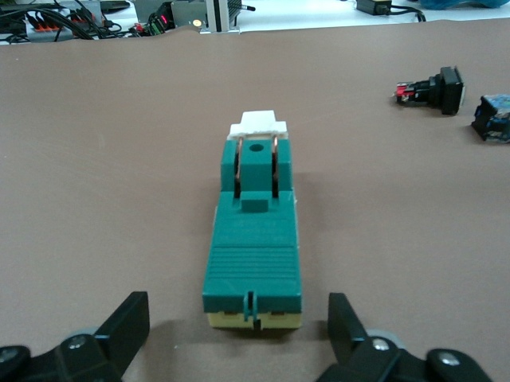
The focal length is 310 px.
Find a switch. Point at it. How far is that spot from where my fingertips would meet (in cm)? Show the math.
Where the fingertips would meet: at (238, 311), depth ~ 16.4 cm
Switch: at (253, 239), depth ~ 15.2 cm
Forward = object depth - fingertip depth = 15.2 - 16.4 = -1.2 cm
Right of the fingertips ~ 0.9 cm
Down from the fingertips ~ -4.0 cm
Straight-line distance = sqrt(forward**2 + right**2 + down**2) = sqrt((-1.2)**2 + 0.9**2 + (-4.0)**2) = 4.3 cm
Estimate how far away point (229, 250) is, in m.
0.148
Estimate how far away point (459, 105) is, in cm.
30.5
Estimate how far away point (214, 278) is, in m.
0.136
